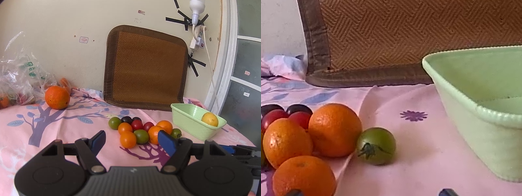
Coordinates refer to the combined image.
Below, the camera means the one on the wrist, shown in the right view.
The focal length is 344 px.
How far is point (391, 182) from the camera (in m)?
0.224
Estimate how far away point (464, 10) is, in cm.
45.8
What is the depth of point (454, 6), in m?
0.457
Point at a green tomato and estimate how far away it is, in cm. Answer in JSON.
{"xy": [376, 145], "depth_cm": 23.4}
